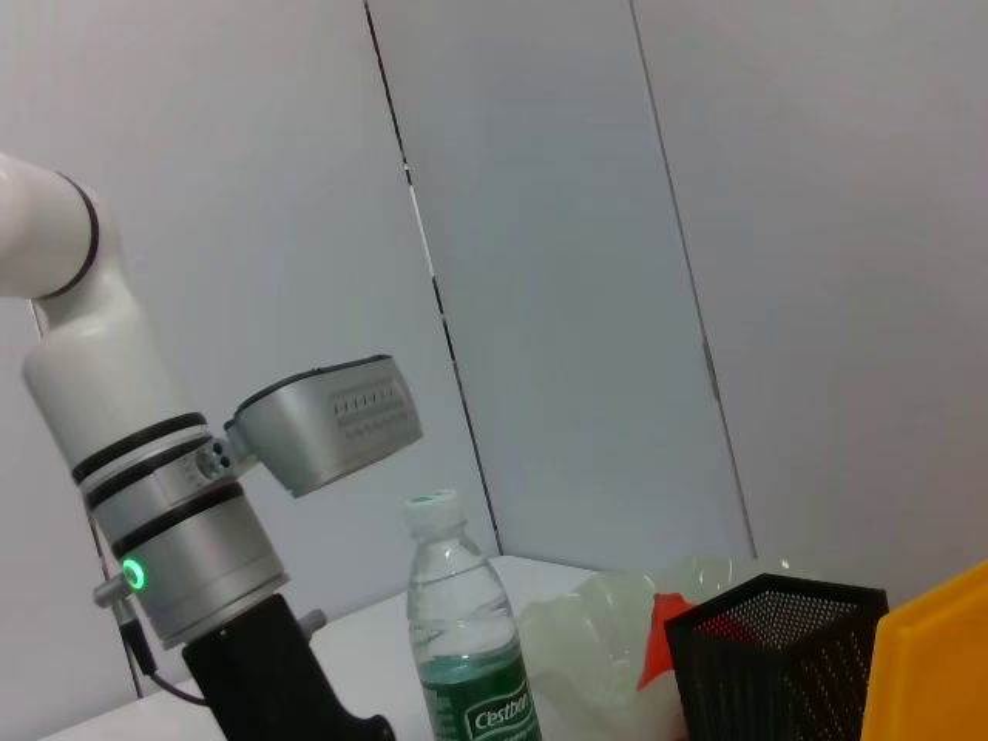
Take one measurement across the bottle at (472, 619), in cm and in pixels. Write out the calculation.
Physical span ≈ 5.7 cm
Opposite edges: (410, 633), (511, 611)
Apparent span = sqrt((511 - 410)^2 + (633 - 611)^2) = 103 px
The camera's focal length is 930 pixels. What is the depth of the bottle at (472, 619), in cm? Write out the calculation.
Distance = focal length * physical span / apparent span = 930 * 5.7 / 103 = 51.5 cm
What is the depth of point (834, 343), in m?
0.627
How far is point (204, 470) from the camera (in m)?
0.422
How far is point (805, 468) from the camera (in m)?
0.675
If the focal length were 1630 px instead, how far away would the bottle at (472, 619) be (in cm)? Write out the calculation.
Distance = focal length * physical span / apparent span = 1630 * 5.7 / 103 = 90.2 cm
